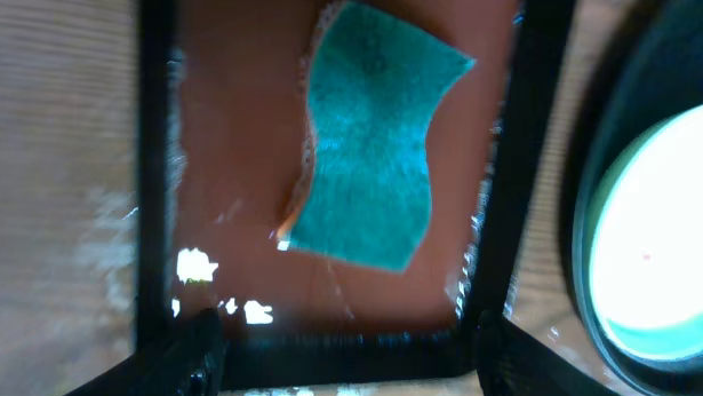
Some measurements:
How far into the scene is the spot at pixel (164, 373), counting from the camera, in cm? 6.7 cm.
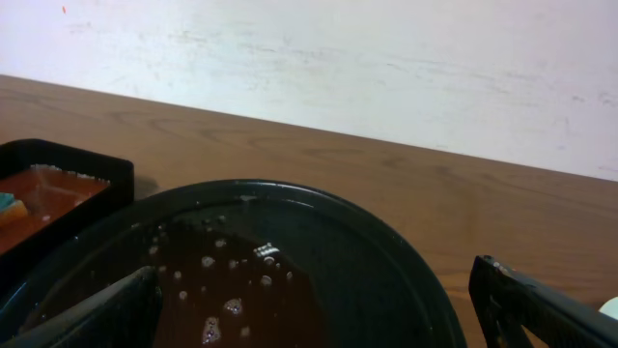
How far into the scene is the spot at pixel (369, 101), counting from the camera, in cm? 57.7 cm.
